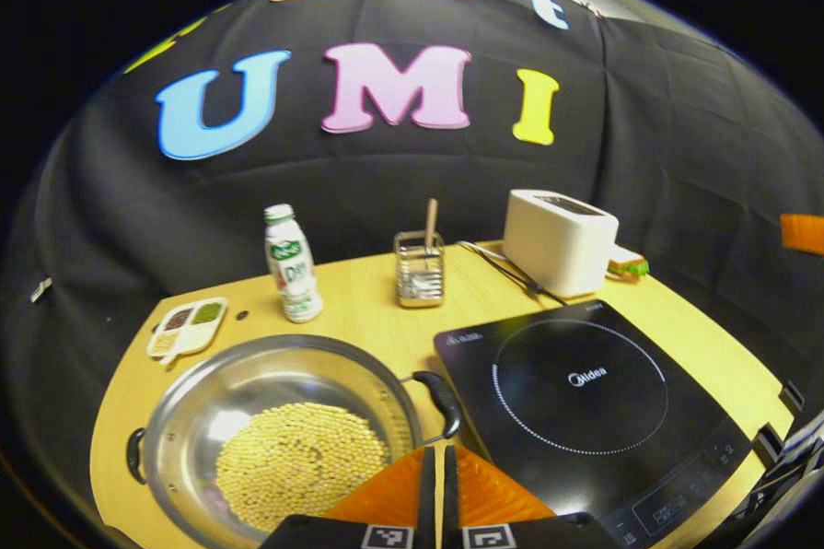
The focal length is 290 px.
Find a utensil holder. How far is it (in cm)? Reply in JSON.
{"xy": [416, 257], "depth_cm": 46.9}
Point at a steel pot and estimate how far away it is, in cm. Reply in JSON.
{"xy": [277, 370], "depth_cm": 29.0}
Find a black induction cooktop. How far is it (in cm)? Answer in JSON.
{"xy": [600, 426], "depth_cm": 22.0}
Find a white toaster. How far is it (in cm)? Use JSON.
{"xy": [560, 232], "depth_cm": 41.4}
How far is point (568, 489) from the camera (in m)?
0.174
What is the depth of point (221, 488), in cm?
18.6
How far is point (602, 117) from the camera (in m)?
0.668
